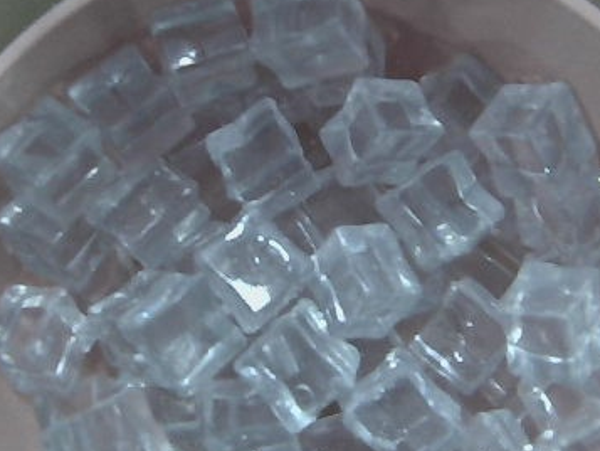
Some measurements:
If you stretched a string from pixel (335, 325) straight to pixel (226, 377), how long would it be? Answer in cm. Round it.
3 cm
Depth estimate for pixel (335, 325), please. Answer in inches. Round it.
8 in
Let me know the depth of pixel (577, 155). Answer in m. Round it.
0.20 m
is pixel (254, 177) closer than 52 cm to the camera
Yes
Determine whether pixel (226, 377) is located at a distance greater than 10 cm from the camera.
Yes
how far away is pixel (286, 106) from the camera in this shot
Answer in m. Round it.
0.21 m
